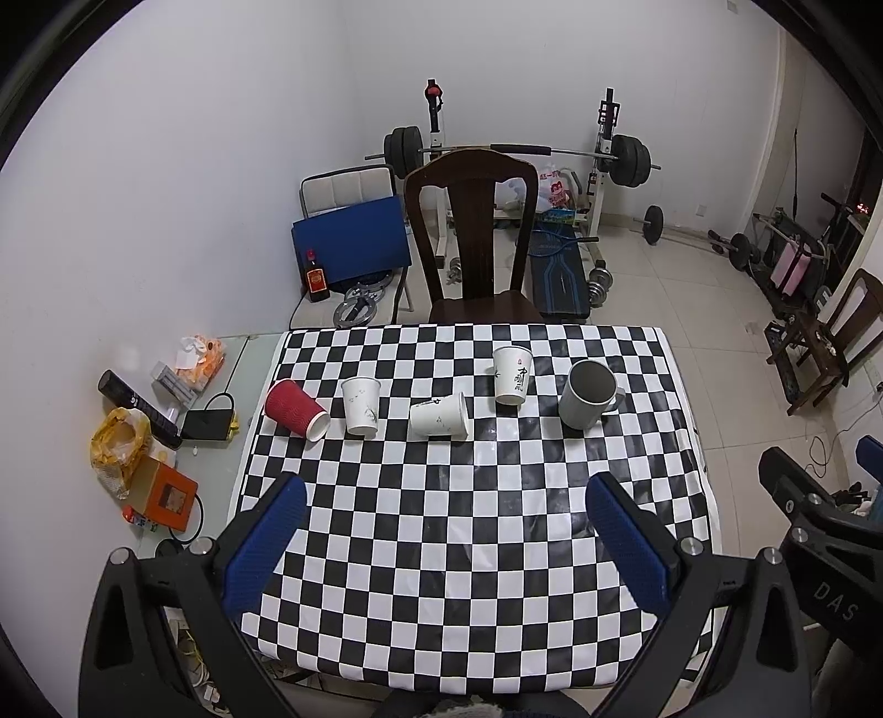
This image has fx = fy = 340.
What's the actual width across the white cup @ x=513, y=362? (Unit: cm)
5.7 cm.
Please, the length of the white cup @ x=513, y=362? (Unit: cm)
9.6 cm.
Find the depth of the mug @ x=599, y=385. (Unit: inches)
19.6 in.
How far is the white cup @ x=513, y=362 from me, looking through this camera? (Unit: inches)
21.1 in.
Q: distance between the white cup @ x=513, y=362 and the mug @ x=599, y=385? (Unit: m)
0.145 m.
